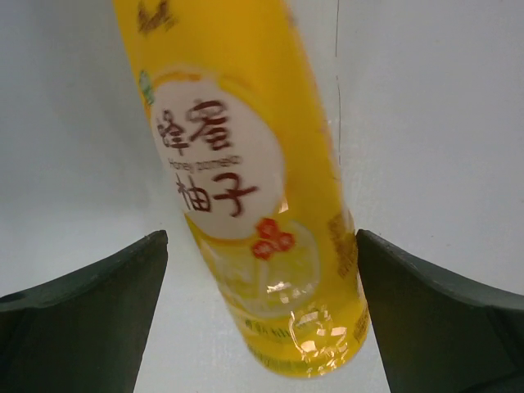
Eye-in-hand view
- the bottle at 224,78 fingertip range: 3.1 in
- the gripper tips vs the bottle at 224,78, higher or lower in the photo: lower
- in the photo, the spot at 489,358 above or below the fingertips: below
